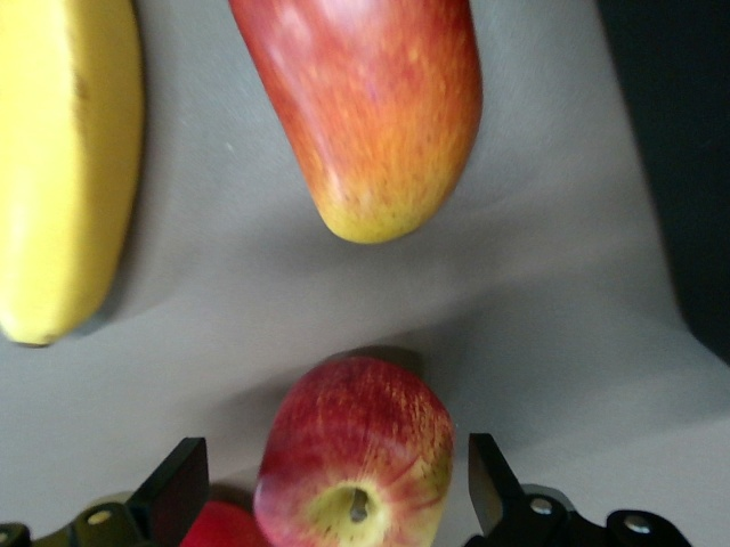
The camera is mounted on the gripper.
Query: After mirroring the image left-to-right, would the banana at (63, 160) sit to the right or left of the red-and-orange fruit at (371, 108)? Answer in JSON.
Result: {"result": "right"}
Query: If detections are sorted by top-left-origin y in ascending order, which comes first, the apple at (355, 457) or the red-and-orange fruit at (371, 108)? Answer in JSON.
Result: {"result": "the red-and-orange fruit"}
Query: Which direction word would guide someone correctly about where the apple at (355, 457) is relative to the banana at (63, 160), left or right? Answer in JSON.
Result: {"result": "right"}
